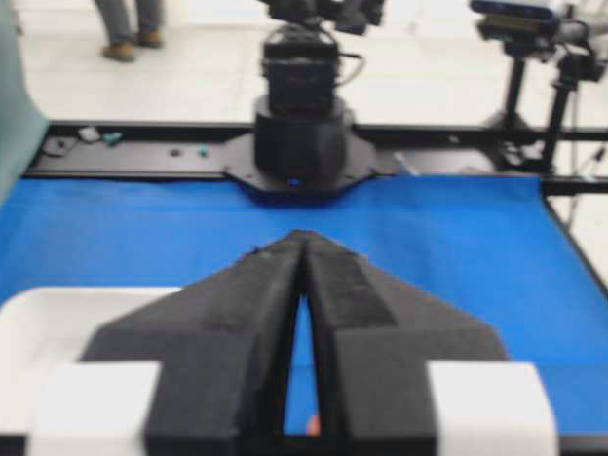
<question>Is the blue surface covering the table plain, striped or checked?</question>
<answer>Plain blue</answer>
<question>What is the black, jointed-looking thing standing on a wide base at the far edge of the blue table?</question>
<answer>It looks like a robot arm mounted on its base.</answer>
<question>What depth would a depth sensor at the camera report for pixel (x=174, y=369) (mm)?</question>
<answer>roughly 85 mm</answer>
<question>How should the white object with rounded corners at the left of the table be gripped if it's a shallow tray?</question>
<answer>Pinch it by its rim</answer>
